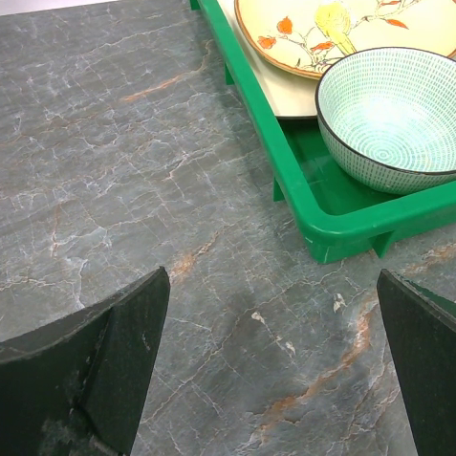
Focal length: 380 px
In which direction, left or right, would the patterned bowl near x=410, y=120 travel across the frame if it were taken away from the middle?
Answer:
right
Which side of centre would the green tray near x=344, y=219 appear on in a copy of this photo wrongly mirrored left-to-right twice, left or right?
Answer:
right
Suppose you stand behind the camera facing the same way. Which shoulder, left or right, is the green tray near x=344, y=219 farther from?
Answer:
left
